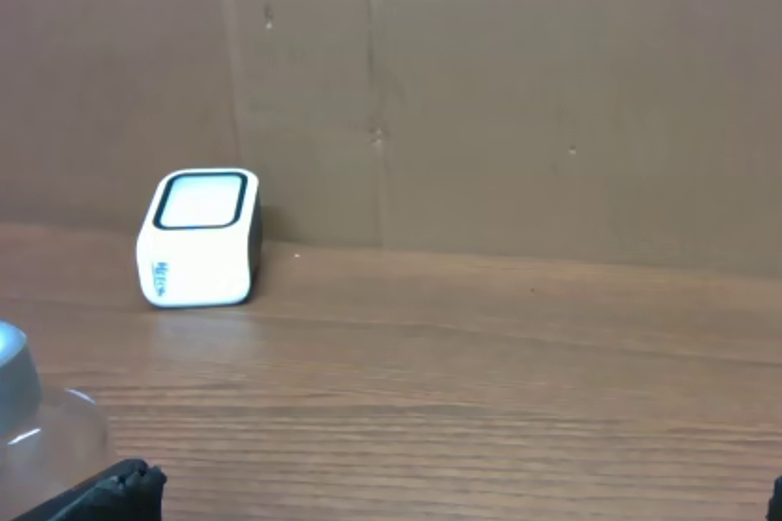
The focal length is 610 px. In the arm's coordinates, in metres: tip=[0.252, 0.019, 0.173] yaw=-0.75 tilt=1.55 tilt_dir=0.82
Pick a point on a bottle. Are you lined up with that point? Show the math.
Bottle: at (12, 439)
Spot straight below the gripper: below the image
Gap right in the image ≈ -0.137 m
Gap up in the image ≈ 0.068 m
Image right, in the arm's axes = (cos(yaw), sin(yaw)) = (cos(-0.75), sin(-0.75)) = (0.732, -0.682)
Image up, in the arm's axes = (-sin(yaw), cos(yaw)) = (0.682, 0.732)
Move = gap right × image right + gap up × image up = -0.137 × (0.732, -0.682) + 0.068 × (0.682, 0.732) = (-0.054, 0.143) m
Target = tip + move = (0.252, 0.019) + (-0.054, 0.143) = (0.198, 0.162) m
Distance to move = √((-0.054)² + 0.143²) = 0.153 m
Lined up (within 0.02 m)? 0.153 ≥ 0.02, so no
